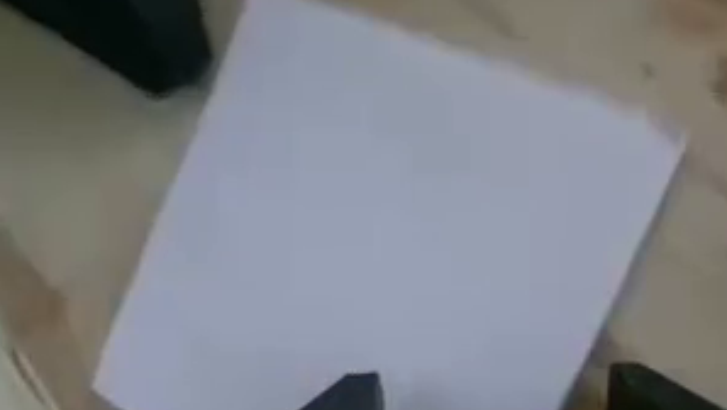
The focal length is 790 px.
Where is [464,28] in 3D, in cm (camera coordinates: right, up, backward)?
(1.6, 2.7, -12.5)

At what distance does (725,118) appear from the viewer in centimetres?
10.6

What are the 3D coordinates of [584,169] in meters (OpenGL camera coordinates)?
(0.032, 0.005, -0.113)

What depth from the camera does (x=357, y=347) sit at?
0.123 metres

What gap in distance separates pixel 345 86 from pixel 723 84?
0.058m

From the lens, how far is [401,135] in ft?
0.414

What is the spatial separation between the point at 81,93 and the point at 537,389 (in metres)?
0.101

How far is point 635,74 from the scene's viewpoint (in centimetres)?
11.2

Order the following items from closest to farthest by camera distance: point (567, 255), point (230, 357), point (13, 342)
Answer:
point (567, 255)
point (230, 357)
point (13, 342)

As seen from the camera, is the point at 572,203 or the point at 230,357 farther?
the point at 230,357

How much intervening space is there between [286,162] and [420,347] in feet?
0.128

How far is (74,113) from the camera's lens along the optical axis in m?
0.155

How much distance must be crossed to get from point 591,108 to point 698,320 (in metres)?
0.034

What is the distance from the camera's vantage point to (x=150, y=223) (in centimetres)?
14.5

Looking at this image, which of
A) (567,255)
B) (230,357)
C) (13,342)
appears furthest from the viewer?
(13,342)

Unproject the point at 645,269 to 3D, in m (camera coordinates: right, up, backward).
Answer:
(0.040, -0.009, -0.108)

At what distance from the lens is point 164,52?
0.129 m

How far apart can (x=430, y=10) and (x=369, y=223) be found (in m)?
0.035

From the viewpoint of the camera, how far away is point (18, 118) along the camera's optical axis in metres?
0.162

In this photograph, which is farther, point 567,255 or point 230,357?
point 230,357

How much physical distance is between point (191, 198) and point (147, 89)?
2.0cm

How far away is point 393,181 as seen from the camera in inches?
4.94

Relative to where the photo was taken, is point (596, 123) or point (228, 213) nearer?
point (596, 123)
